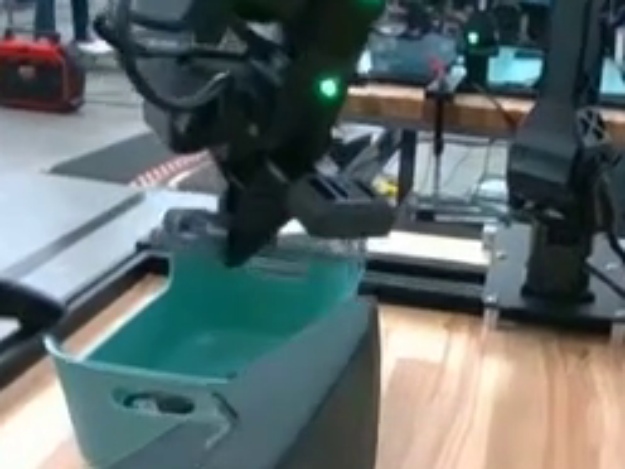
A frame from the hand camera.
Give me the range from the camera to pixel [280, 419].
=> approx. 7.4 centimeters
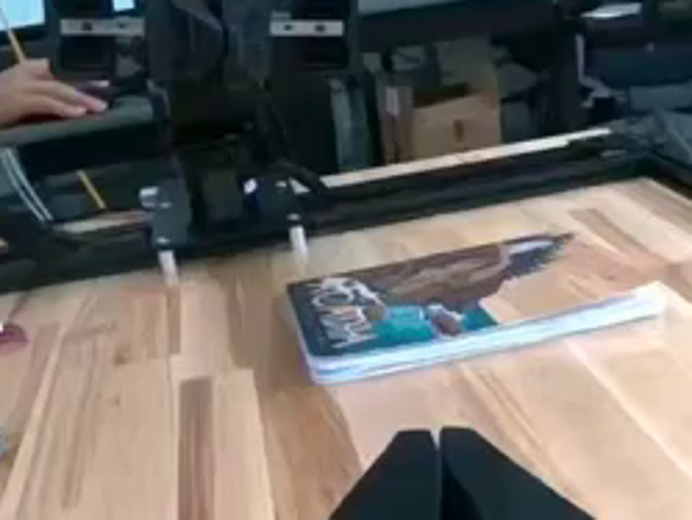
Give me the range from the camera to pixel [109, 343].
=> approx. 59.5 centimeters
